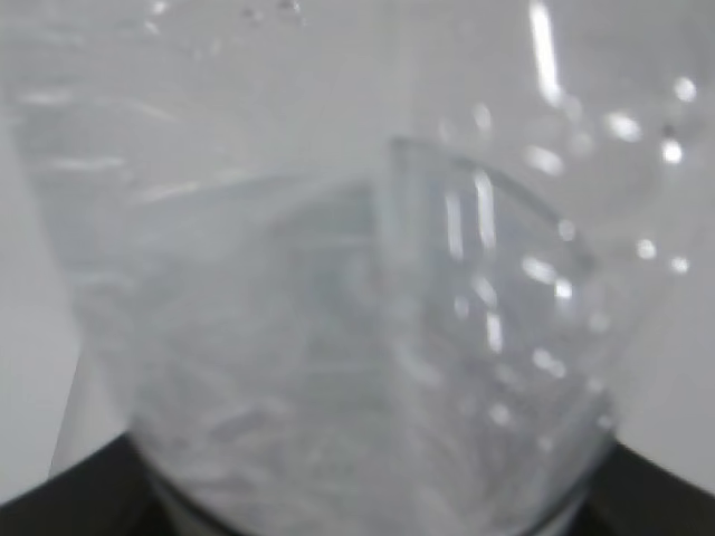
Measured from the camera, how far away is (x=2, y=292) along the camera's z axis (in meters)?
0.39

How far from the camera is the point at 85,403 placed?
0.47 meters

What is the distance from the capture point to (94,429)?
46.0 centimetres

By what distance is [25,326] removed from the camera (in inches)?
16.35

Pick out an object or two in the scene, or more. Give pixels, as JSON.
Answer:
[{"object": "bottle", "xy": [336, 336]}]

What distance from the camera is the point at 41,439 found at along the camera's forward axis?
0.43 meters

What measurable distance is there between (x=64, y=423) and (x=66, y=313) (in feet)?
0.30

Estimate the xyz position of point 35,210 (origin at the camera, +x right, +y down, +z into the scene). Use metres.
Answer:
(-0.252, -0.029, 0.429)

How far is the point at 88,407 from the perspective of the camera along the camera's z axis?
46.8 centimetres

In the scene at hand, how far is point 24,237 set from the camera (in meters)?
0.42

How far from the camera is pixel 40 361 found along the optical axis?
16.96 inches

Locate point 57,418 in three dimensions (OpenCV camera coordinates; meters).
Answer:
(-0.247, 0.139, 0.451)
